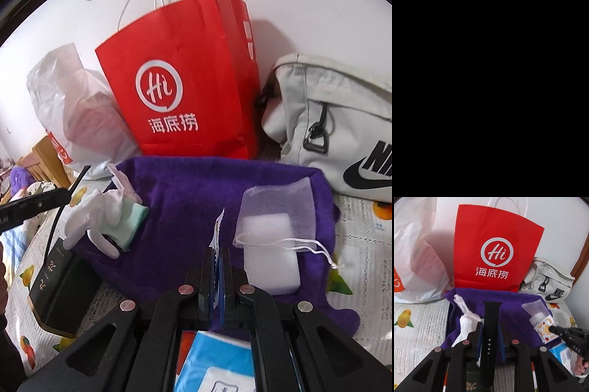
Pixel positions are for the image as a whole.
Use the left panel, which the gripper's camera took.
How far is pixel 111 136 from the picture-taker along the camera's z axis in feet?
1.121

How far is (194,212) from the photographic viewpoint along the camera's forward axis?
0.251 m

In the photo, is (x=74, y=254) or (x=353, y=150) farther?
(x=74, y=254)

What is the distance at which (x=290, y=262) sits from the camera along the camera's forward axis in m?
0.138

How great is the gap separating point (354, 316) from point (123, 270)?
10.42 inches

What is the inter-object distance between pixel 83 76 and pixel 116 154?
0.189 metres

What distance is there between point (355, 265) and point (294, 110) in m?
0.202

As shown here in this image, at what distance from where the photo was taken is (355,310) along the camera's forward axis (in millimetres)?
106

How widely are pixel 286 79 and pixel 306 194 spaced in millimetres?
142

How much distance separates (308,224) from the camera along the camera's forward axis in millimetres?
150

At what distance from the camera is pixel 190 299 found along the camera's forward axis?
0.238ft

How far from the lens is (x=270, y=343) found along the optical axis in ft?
0.140

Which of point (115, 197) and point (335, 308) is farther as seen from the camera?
point (115, 197)

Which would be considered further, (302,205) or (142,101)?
(142,101)

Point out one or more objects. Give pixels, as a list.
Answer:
- blue box (221, 365)

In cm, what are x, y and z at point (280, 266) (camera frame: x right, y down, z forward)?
(7.2, 6.0, 14.0)

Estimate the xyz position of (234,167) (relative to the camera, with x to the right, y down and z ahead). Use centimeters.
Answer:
(5.3, -4.1, 25.6)

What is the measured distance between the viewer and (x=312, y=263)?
132 mm
